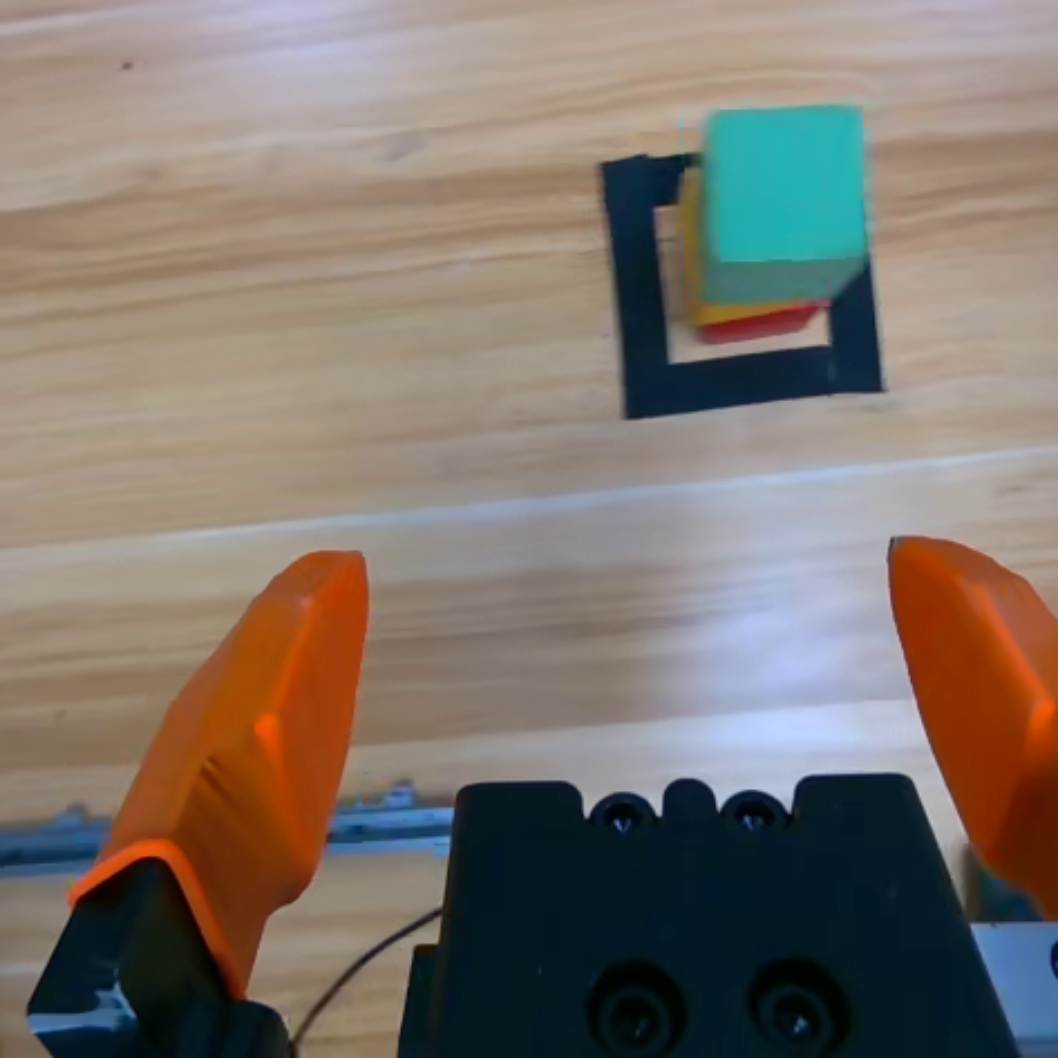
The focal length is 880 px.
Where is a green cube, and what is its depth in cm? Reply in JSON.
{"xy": [783, 191], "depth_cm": 26.3}
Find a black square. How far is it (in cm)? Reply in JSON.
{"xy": [658, 388], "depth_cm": 34.7}
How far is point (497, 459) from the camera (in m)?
0.350
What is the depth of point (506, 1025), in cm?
6.1
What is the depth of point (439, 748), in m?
0.350
